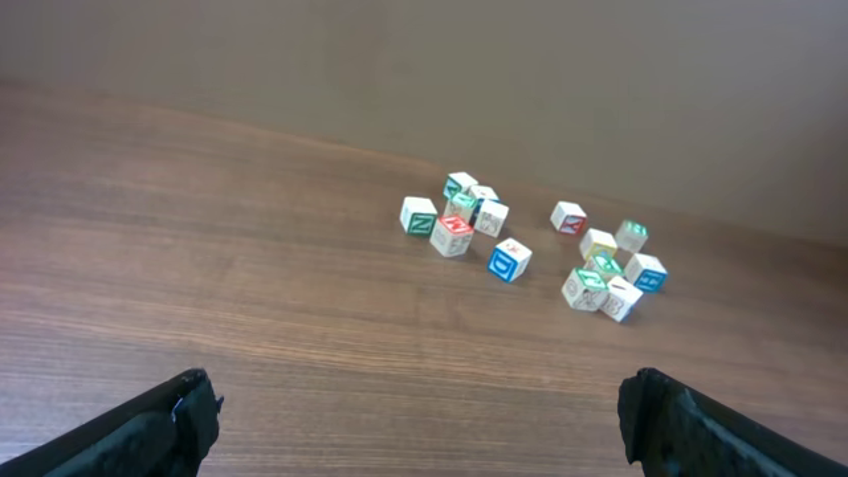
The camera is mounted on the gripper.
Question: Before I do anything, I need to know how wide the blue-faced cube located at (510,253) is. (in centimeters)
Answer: 3.4

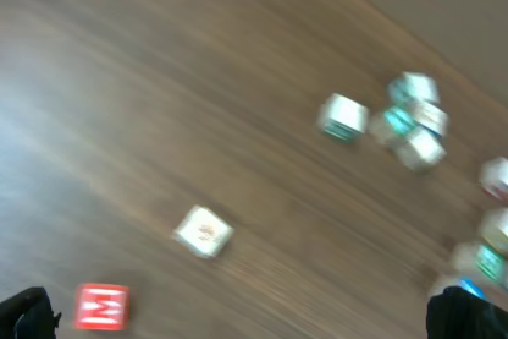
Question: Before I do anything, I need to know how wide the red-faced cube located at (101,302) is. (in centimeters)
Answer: 3.4

